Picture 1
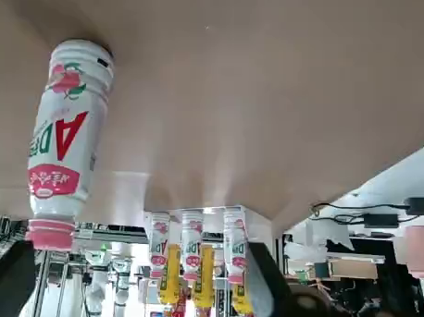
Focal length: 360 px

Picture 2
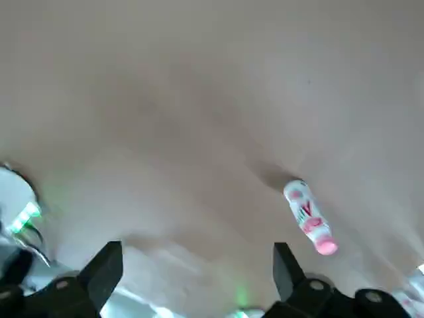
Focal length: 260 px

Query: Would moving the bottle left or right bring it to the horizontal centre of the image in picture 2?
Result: Left.
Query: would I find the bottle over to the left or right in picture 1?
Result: Left.
